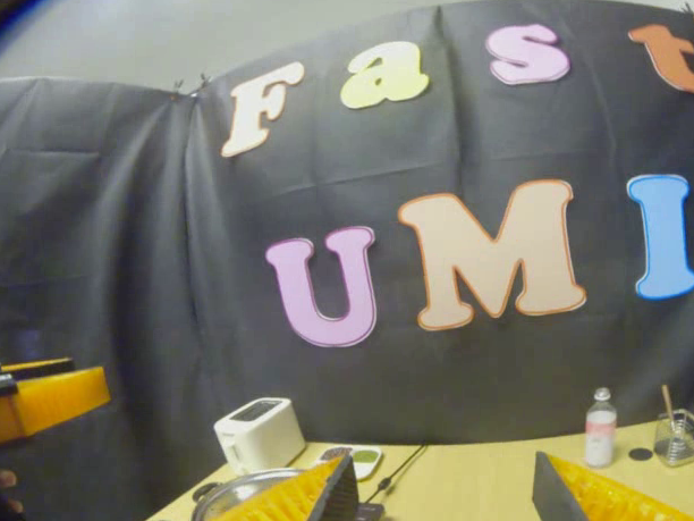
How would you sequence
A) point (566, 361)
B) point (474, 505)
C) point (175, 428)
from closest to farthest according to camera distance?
point (474, 505)
point (566, 361)
point (175, 428)

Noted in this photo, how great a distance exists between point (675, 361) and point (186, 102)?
169.7 centimetres

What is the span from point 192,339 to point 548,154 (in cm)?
113.4

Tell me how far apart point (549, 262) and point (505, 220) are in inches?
5.62

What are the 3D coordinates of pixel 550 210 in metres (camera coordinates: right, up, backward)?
(0.427, 0.136, -0.691)

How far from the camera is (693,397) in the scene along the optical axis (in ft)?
1.62

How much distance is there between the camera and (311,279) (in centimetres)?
93.5

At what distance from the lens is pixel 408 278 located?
821mm

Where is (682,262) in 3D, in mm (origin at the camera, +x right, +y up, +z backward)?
(720, 27, -549)

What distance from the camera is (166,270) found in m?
1.07

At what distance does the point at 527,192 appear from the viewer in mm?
715

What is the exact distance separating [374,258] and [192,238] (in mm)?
596

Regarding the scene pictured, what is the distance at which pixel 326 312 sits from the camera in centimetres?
91.4

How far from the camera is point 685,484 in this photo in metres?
0.29

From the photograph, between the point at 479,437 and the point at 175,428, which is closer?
the point at 479,437

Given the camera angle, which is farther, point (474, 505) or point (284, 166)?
point (284, 166)

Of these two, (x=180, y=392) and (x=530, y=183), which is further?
(x=180, y=392)

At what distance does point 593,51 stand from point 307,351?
118.2 cm

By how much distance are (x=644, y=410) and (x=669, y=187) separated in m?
0.61

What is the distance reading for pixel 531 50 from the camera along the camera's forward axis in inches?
28.20

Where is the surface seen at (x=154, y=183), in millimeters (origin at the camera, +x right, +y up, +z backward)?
(-667, 311, -1091)

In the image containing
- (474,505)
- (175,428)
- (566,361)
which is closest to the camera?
(474,505)

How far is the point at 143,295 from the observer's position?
1.07m
